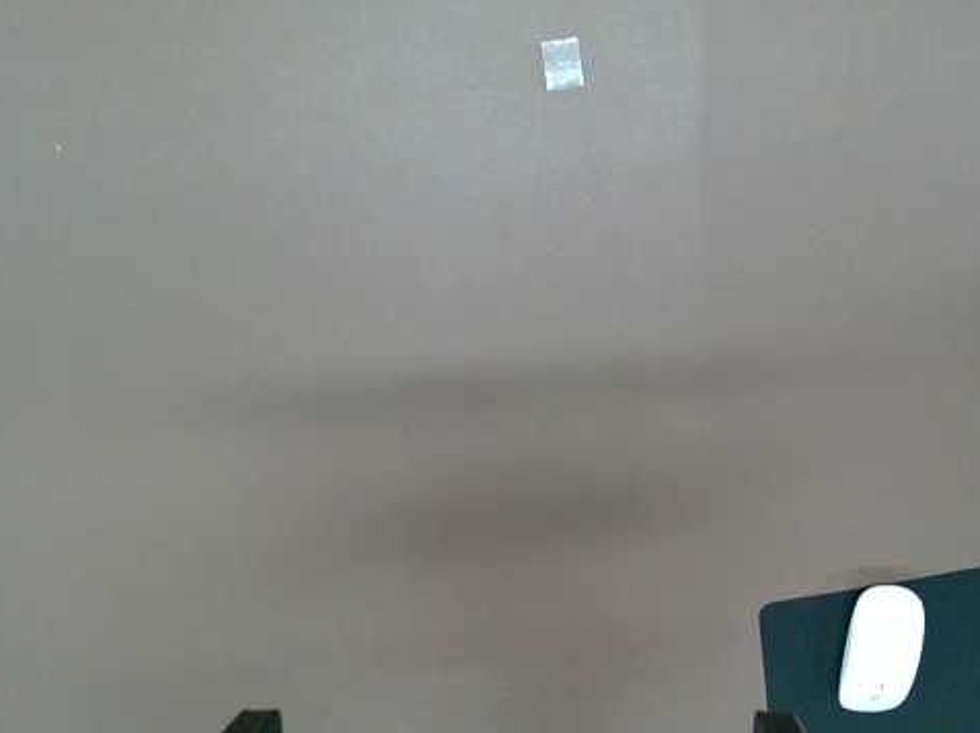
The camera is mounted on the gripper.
**Question:** After a horizontal flip of this frame, like a selfie preview, where would the mouse appear: left or right?
**Answer:** left

**Question:** Should a person facing the camera turn left to look at the mouse?
**Answer:** yes

